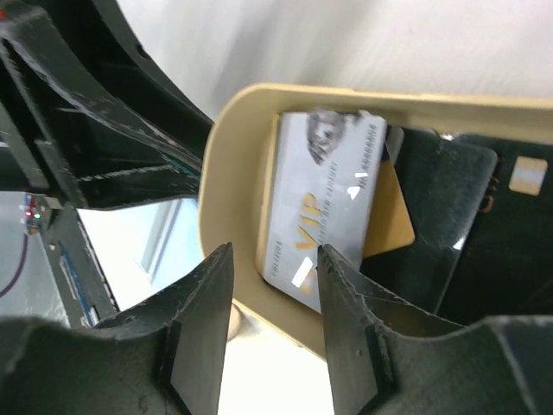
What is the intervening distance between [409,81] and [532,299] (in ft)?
0.319

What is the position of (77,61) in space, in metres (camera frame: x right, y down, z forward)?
(-0.084, -0.062, 0.158)

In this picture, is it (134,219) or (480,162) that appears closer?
(480,162)

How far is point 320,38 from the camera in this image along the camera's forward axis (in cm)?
19.4

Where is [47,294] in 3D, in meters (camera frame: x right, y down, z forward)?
(-0.322, 0.122, 0.524)

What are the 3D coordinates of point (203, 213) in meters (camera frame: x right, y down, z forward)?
(-0.038, 0.003, 0.196)

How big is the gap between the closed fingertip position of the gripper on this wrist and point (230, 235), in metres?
0.061

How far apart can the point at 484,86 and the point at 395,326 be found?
11.4 centimetres

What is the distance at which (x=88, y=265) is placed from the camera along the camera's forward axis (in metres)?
0.422

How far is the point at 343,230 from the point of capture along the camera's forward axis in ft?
0.511

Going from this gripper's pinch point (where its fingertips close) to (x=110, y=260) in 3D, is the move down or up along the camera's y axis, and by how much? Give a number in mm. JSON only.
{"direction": "down", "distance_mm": 37}

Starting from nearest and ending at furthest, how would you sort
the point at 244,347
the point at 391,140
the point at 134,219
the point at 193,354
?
the point at 193,354
the point at 391,140
the point at 244,347
the point at 134,219

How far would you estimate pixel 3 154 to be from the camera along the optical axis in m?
0.506

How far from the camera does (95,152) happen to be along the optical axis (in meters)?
0.194

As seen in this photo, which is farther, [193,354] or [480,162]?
[480,162]

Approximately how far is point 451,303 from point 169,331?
10.7 centimetres

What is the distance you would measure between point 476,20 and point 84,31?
0.177 meters

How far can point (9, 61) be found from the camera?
0.144 metres

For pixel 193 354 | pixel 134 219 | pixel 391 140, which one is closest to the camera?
pixel 193 354

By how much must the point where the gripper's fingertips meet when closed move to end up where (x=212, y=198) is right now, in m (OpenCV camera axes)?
(-0.033, -0.022, 0.048)

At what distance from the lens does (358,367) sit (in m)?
0.070

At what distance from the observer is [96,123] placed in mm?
183

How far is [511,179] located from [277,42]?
0.147m

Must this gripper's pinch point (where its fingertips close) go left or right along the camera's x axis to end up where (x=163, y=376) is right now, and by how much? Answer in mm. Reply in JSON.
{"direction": "left", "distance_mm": 17}

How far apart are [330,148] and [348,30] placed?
6.6 cm

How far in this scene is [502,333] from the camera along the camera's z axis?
1.29 inches

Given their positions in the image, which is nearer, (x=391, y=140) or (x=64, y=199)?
(x=391, y=140)
